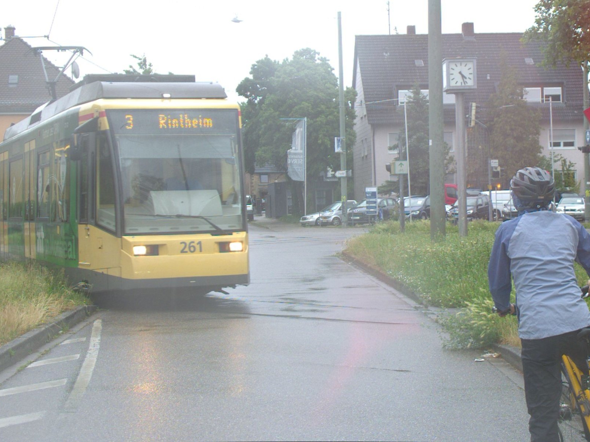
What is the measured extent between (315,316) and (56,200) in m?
7.41

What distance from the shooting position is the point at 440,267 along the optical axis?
63.3 feet

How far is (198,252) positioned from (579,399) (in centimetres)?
1154

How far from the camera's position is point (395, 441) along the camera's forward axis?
798cm

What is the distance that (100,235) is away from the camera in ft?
58.5

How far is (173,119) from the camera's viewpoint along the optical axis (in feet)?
59.1

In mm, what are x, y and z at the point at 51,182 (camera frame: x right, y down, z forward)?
(-1716, -273, 8904)

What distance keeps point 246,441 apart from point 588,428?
271cm

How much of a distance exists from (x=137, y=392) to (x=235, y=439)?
191 cm

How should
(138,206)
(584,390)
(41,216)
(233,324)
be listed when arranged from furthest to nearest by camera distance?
(138,206) → (233,324) → (41,216) → (584,390)

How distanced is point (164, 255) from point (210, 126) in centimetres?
209

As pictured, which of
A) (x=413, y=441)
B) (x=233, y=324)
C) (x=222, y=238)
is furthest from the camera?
(x=222, y=238)

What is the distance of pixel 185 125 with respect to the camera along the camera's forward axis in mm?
18076

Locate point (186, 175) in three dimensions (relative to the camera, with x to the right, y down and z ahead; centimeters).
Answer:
(-159, -67, 1856)

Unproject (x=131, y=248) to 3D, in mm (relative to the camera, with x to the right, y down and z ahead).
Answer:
(-2224, 365, 17239)

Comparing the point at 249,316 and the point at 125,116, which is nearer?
the point at 249,316

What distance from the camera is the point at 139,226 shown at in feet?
57.3

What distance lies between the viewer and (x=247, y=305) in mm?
18292

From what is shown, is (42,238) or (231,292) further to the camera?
(231,292)

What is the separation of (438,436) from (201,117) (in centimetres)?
1072

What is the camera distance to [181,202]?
17730mm

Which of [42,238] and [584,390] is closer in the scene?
[584,390]

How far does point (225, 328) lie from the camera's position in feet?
48.4
